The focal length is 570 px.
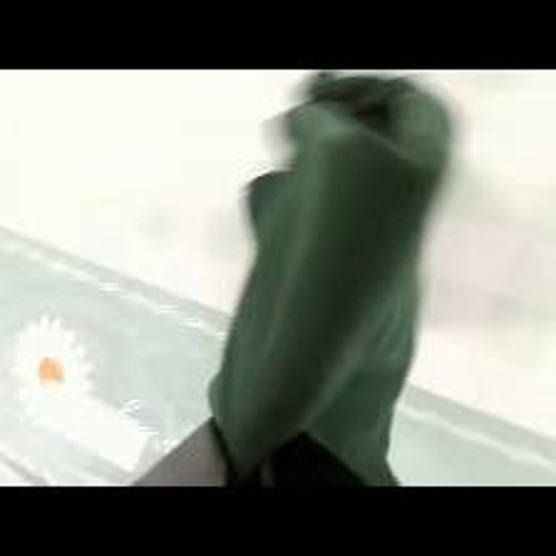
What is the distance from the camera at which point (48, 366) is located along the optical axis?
2.022ft

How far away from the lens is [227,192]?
472 millimetres

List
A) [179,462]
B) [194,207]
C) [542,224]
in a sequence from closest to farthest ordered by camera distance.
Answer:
[179,462] < [542,224] < [194,207]

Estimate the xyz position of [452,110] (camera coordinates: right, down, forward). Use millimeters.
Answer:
(138, -130, 372)

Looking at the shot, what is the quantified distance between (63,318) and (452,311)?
0.39m

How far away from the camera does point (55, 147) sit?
0.57 meters

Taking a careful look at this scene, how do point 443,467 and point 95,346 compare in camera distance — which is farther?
point 95,346

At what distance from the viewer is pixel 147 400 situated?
0.55 m

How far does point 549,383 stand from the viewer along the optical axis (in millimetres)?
370

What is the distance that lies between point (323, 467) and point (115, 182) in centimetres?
44.3

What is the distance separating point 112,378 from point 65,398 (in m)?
0.07

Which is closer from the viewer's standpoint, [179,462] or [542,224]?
[179,462]

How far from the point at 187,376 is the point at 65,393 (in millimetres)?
164

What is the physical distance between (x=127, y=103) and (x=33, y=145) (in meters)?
0.13

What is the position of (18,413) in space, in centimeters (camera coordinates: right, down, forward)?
(-25.4, 11.9, 65.1)

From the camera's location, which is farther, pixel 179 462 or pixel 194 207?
pixel 194 207

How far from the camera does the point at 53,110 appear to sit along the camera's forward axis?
0.56 m

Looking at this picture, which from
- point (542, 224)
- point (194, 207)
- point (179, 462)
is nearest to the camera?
point (179, 462)

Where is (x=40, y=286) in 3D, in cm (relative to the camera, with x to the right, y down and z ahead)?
(-21.3, -2.4, 60.5)

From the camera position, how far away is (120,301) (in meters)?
0.55

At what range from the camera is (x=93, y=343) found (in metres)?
0.58

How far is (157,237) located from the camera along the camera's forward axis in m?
0.52

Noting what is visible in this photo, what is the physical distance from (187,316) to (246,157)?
150 mm
